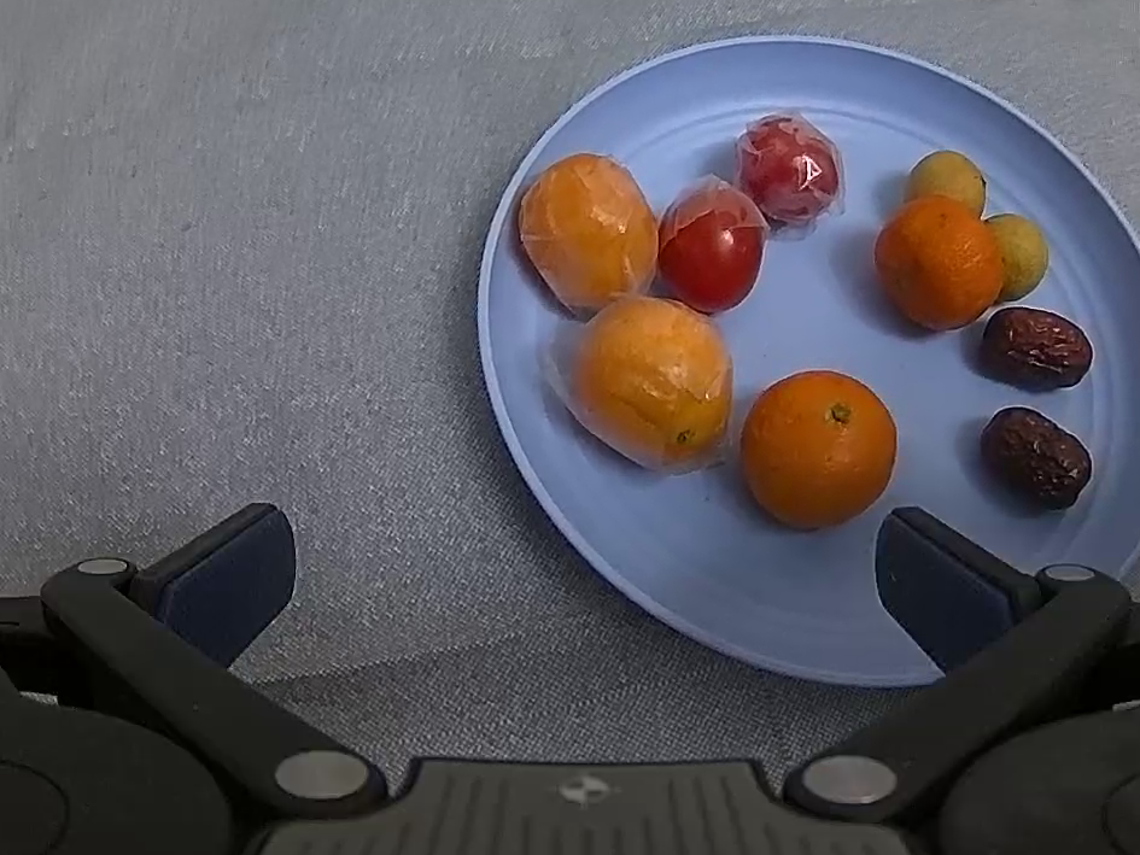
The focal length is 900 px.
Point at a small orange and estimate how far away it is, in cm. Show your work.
Position in the image: (822, 440)
Endpoints: (746, 484), (889, 413)
Span in pixels = sqrt((889 - 746)^2 + (484 - 413)^2) = 160 px
Physical span: about 3.8 cm
Depth = focal length * physical span / span in pixels = 900 * 3.8 / 160 = 21.4 cm
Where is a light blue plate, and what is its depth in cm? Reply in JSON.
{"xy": [775, 598], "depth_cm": 20.3}
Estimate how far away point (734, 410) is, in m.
0.235
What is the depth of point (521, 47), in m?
0.307
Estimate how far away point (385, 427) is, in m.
0.230
